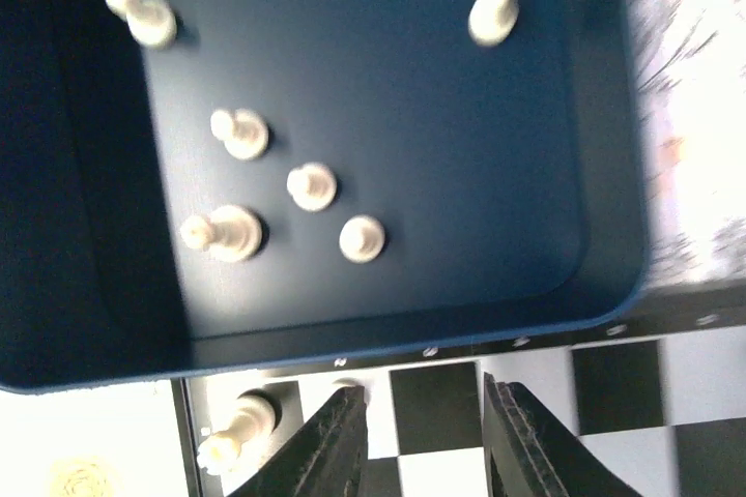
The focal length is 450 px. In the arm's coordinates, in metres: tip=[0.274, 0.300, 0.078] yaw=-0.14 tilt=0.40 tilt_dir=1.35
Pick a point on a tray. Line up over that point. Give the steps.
Tray: at (398, 347)
Spot straight below the gripper: (430, 343)
Error right in the picture: about -0.008 m
Error up in the picture: about 0.009 m
Picture right, in the arm's axes = (cos(yaw), sin(yaw)) = (cos(-0.14), sin(-0.14)) = (0.990, -0.140)
Picture up, in the arm's axes = (-sin(yaw), cos(yaw)) = (0.140, 0.990)
Move = error right * picture right + error up * picture up = -0.008 * (0.990, -0.140) + 0.009 * (0.140, 0.990) = (-0.007, 0.010) m
Target = tip + move = (0.274, 0.300) + (-0.007, 0.010) = (0.267, 0.310) m
Length of the move = sqrt((-0.007)^2 + 0.010^2) = 0.012 m
Lined up to begin with (within 0.02 m)? 0.012 < 0.02, so yes
